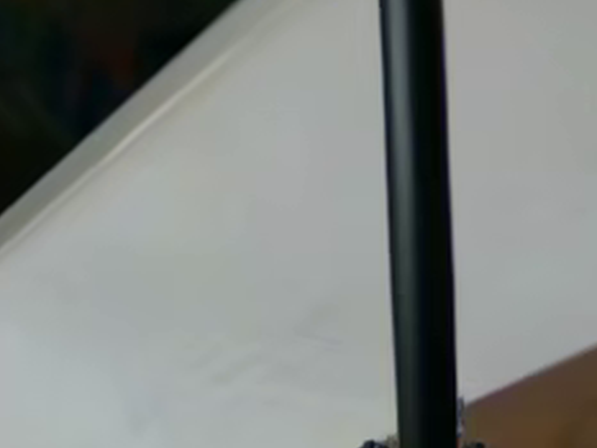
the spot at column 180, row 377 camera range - 81.3 cm
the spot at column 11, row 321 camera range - 83.6 cm
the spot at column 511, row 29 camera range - 53.0 cm
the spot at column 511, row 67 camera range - 54.4 cm
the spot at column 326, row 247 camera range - 67.4 cm
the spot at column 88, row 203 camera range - 72.2 cm
